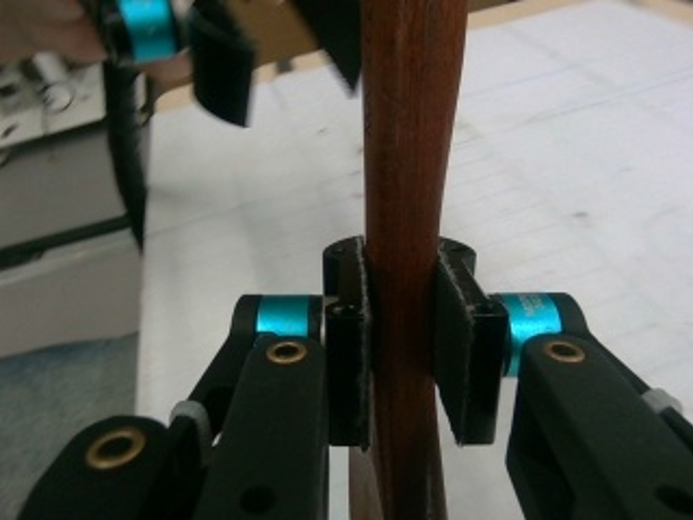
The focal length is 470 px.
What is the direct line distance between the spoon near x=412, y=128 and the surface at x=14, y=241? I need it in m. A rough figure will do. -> 1.77m.
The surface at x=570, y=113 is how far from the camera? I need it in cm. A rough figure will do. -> 36cm.
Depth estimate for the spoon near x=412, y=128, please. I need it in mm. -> 76mm.
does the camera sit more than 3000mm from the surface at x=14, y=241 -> No.
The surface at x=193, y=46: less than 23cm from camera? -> Yes.
